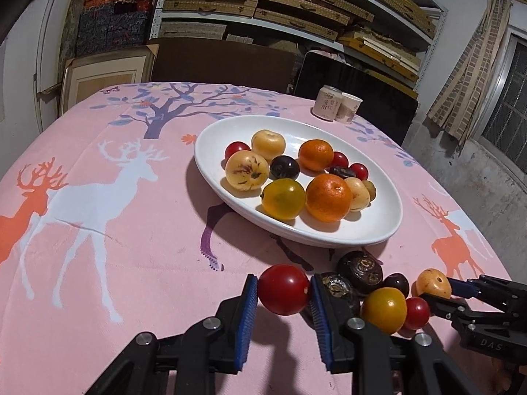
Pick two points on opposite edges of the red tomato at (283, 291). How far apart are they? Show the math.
Real span ≈ 2.8 cm
Opposite edges: (283, 264), (283, 315)
Apparent span = 315 - 264 = 51 px
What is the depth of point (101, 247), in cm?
13.3
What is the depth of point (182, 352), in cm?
6.0
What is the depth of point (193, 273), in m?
0.153
